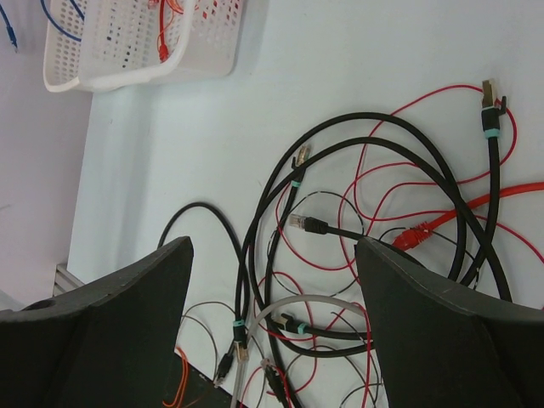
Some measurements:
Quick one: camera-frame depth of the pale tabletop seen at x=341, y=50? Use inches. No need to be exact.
13 inches

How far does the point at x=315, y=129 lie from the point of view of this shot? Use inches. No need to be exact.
13 inches

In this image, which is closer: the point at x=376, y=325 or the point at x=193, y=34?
The point at x=376, y=325

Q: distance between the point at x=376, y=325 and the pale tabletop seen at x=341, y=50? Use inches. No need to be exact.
12 inches

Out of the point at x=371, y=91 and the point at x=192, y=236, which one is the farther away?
The point at x=192, y=236

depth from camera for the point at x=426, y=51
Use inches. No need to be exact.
11 inches

